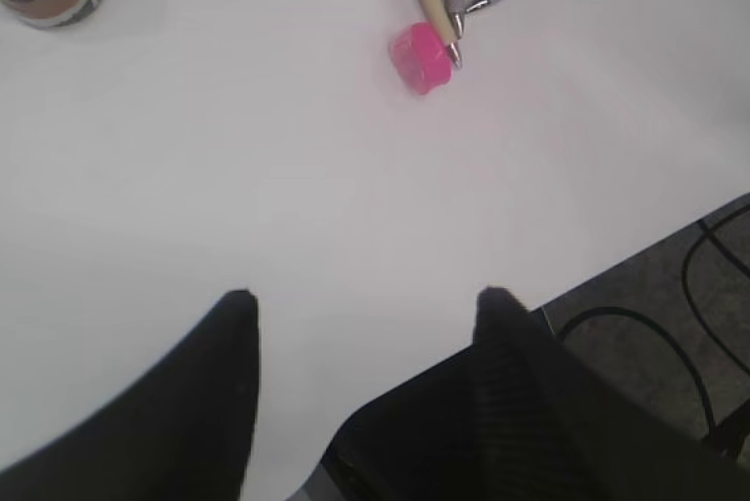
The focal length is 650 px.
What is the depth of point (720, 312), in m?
1.444
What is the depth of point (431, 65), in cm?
36.4
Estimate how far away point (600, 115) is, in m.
0.426
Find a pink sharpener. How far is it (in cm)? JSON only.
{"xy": [421, 60], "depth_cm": 36.4}
